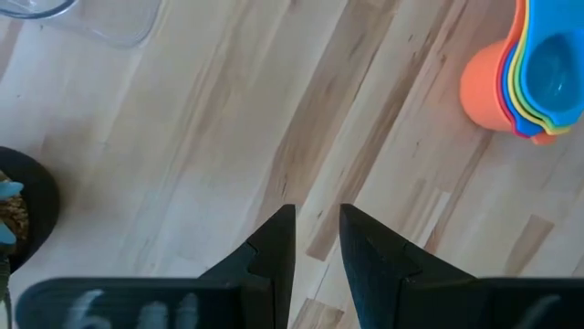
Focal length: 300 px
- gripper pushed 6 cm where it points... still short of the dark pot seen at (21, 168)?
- Yes
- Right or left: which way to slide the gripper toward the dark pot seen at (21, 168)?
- Left
